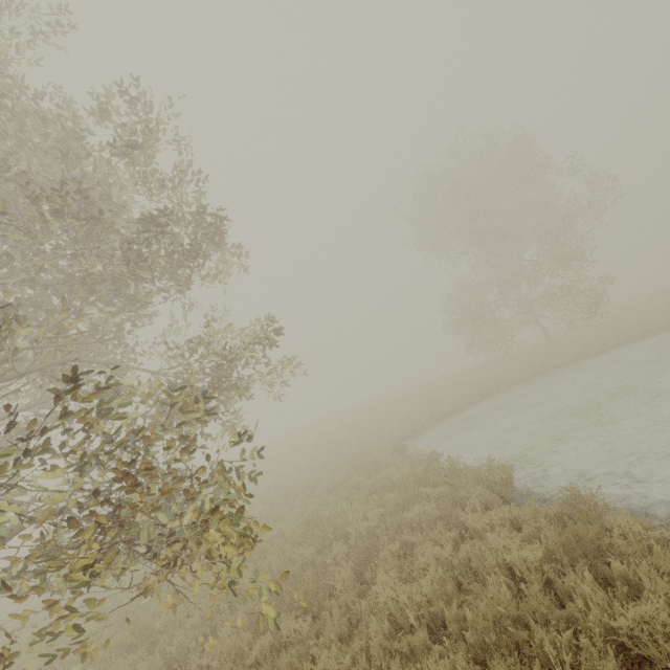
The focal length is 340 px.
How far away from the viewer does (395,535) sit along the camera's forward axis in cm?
688

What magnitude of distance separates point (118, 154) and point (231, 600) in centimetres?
868

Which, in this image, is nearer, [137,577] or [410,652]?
[410,652]

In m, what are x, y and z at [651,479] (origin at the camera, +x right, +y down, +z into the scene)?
(5.83, 2.67, 6.16)

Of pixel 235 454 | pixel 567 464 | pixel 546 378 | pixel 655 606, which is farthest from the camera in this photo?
pixel 235 454

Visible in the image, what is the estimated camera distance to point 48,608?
11.1ft

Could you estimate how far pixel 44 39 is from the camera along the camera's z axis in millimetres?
6594

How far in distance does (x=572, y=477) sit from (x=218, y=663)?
7.45 meters

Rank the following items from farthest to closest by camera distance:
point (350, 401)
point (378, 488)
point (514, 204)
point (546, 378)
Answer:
point (350, 401) > point (514, 204) > point (546, 378) > point (378, 488)

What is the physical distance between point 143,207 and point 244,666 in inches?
306

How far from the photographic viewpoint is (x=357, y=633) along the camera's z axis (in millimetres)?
4805

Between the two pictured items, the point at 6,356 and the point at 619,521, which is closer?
the point at 619,521

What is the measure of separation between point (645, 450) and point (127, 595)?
1361 centimetres

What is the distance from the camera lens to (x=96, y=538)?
330cm

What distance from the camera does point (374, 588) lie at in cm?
506

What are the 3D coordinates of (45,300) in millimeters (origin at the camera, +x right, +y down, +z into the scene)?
(-6379, -750, 7383)

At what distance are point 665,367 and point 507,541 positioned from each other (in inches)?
448

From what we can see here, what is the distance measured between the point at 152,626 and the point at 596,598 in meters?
7.70

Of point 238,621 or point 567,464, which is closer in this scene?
point 238,621

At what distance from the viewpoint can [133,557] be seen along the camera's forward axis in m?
3.48

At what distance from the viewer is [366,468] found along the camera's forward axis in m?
11.7

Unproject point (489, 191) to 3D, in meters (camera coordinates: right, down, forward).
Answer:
(11.29, -10.53, 24.50)

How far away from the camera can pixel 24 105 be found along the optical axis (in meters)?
5.15
